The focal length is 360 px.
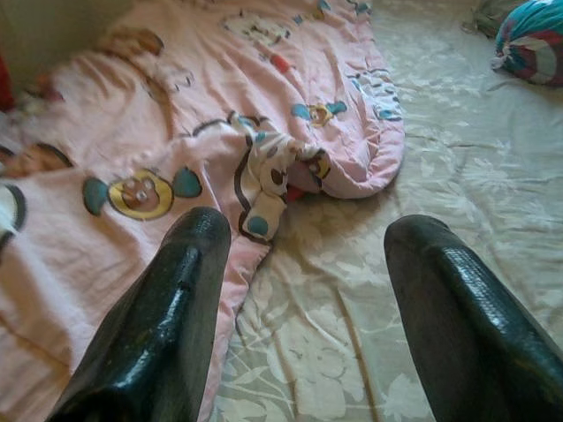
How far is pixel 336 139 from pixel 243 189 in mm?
219

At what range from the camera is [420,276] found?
0.081 metres

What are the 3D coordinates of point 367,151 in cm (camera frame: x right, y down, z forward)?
(13.7, -9.6, 57.0)

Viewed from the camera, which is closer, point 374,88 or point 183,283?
point 183,283

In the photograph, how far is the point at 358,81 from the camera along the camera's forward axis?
2.517 ft

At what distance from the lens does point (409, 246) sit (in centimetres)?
8.8

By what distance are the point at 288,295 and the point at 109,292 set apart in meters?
0.189

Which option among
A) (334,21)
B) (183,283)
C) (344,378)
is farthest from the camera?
(334,21)

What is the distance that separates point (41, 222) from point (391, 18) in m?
1.111

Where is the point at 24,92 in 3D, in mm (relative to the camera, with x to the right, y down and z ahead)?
(-549, -254, 748)

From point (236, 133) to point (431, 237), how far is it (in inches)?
16.03

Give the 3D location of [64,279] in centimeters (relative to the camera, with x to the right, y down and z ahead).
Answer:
(-21.4, 6.7, 34.5)

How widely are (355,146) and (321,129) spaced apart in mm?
76

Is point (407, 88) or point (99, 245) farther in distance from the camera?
point (407, 88)

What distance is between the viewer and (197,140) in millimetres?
454

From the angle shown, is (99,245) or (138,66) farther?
(138,66)

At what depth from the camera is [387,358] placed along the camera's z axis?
0.367m

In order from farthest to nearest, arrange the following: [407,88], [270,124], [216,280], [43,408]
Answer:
[407,88] → [270,124] → [43,408] → [216,280]

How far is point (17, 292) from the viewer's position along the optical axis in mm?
326

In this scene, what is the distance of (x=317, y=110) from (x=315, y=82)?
0.377 ft

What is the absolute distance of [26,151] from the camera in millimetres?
488

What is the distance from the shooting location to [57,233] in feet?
1.216

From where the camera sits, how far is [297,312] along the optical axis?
393 millimetres
